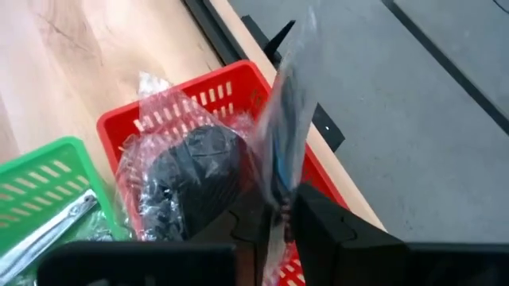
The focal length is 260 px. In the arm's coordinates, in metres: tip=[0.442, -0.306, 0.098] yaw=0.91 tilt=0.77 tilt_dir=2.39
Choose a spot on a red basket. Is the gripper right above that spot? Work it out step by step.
Red basket: at (232, 90)
Spot straight below the gripper: (279, 187)
Offset right in the picture ≈ -0.022 m
Offset up in the picture ≈ 0.089 m
Picture right, in the arm's axes = (cos(yaw), sin(yaw)) = (cos(0.91), sin(0.91)) = (0.614, 0.790)
Picture up, in the arm's axes = (-sin(yaw), cos(yaw)) = (-0.790, 0.614)
Move = offset right * picture right + offset up * picture up = -0.022 * (0.614, 0.790) + 0.089 * (-0.790, 0.614) = (-0.084, 0.037) m
Goal = tip + move = (0.442, -0.306) + (-0.084, 0.037) = (0.358, -0.269) m
Length of the move = sqrt((-0.084)^2 + 0.037^2) = 0.092 m
Lined up (within 0.02 m)? 0.092 >= 0.02, so no
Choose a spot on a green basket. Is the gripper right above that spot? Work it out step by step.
Green basket: at (46, 178)
Spot straight below the gripper: (279, 187)
Offset right in the picture ≈ -0.139 m
Offset up in the picture ≈ 0.017 m
Picture right, in the arm's axes = (cos(yaw), sin(yaw)) = (cos(0.91), sin(0.91)) = (0.614, 0.790)
Picture up, in the arm's axes = (-sin(yaw), cos(yaw)) = (-0.790, 0.614)
Move = offset right * picture right + offset up * picture up = -0.139 * (0.614, 0.790) + 0.017 * (-0.790, 0.614) = (-0.099, -0.099) m
Goal = tip + move = (0.442, -0.306) + (-0.099, -0.099) = (0.343, -0.405) m
Length of the move = sqrt((-0.099)^2 + (-0.099)^2) = 0.140 m
Lined up (within 0.02 m)? 0.140 >= 0.02, so no
